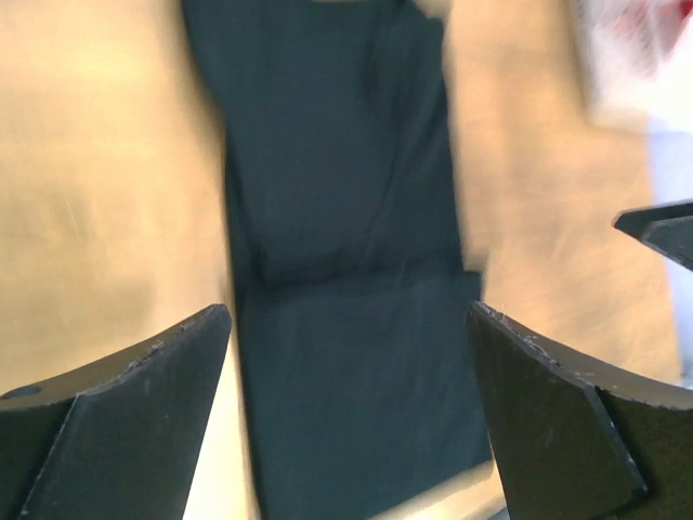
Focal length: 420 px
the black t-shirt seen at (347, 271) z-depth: 30.3 cm
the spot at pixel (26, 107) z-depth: 22.4 cm
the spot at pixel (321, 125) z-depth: 30.5 cm
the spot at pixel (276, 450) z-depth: 27.6 cm
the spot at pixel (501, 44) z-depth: 44.8 cm
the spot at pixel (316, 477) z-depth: 29.1 cm
